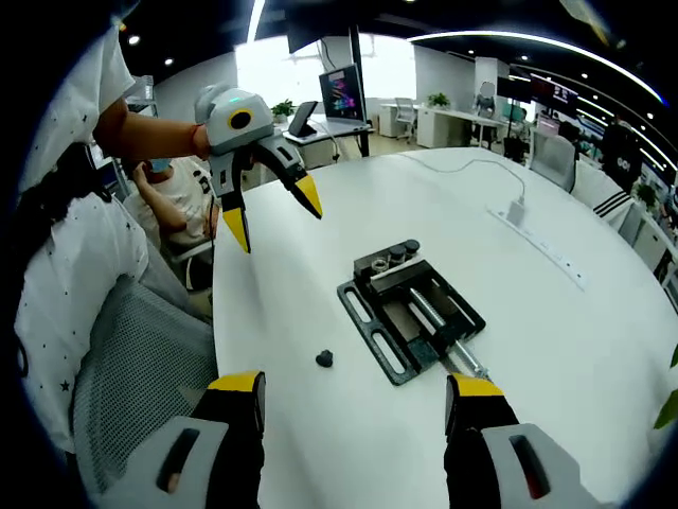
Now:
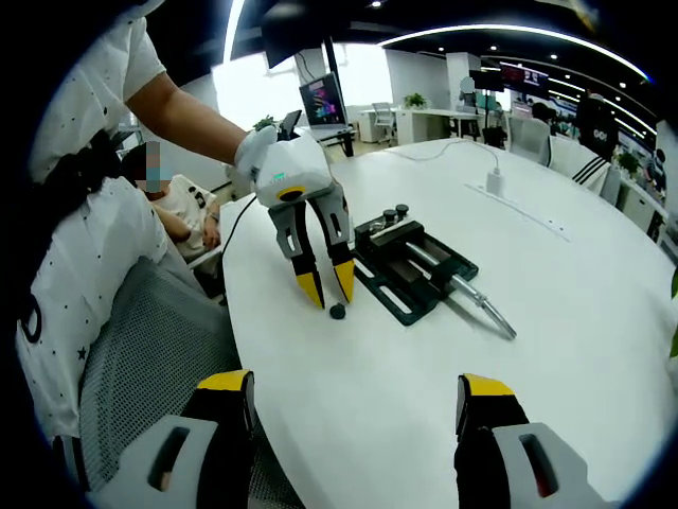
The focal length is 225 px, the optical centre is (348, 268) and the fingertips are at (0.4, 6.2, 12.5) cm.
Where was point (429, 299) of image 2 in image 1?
[425, 361]
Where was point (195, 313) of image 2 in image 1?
[178, 332]
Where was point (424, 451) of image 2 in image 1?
out of view
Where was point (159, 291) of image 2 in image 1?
[139, 312]
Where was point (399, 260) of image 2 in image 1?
[400, 304]
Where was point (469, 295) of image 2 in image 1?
[470, 366]
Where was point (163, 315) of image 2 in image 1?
[143, 339]
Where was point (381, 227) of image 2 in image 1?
[385, 267]
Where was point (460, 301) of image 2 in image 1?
[459, 366]
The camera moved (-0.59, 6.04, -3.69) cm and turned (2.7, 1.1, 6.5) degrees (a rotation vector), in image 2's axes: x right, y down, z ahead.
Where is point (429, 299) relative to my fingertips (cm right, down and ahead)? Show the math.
In image 1: (425, 361)
Lens distortion: too large to triangulate
Estimated depth: about 23.5 cm
Right of the camera: about 8.9 cm
Down from the camera: about 3.4 cm
Offset = (right, down, depth) - fingertips = (8.9, 3.4, 23.5) - (0.4, 6.2, 12.5) = (8.5, -2.8, 11.0) cm
Between the fingers? no
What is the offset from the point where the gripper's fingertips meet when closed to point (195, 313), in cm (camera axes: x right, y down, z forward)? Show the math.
In image 1: (178, 332)
Lens distortion: too large to triangulate
Estimated depth: about 25.0 cm
Right of the camera: about -20.7 cm
Down from the camera: about 6.0 cm
Offset = (right, down, depth) - fingertips = (-20.7, 6.0, 25.0) - (0.4, 6.2, 12.5) = (-21.1, -0.2, 12.5) cm
Between the fingers? no
